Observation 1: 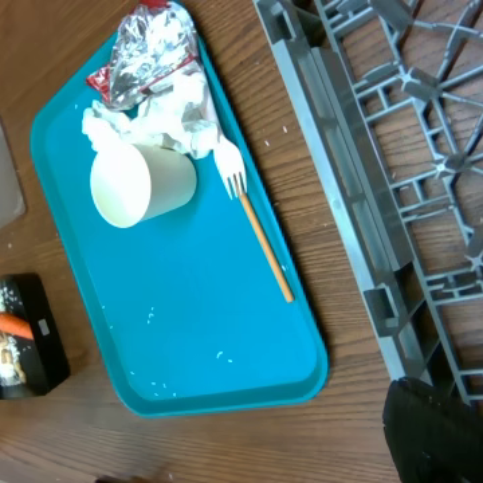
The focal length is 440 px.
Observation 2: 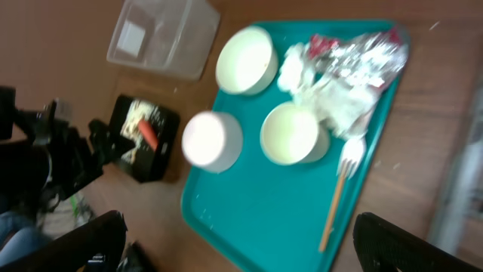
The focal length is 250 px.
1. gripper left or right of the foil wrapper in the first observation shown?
right
